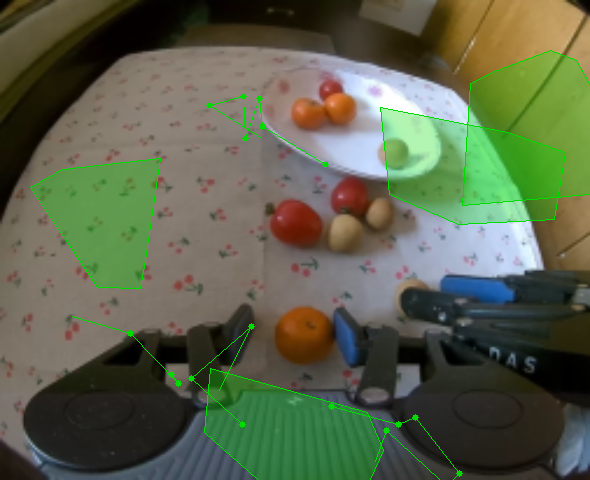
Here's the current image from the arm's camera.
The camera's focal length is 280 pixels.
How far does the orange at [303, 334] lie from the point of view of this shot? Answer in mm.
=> 135
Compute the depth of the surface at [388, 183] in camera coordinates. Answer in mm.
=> 236
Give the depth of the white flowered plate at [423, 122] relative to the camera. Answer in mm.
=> 252
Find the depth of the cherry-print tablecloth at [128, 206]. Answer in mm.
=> 184
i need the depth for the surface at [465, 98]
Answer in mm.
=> 794
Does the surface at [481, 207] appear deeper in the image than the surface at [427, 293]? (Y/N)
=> Y
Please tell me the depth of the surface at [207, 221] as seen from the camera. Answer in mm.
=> 192
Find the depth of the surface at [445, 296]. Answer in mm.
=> 134
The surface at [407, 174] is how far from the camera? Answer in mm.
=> 210
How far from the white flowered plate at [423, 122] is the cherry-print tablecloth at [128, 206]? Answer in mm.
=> 295
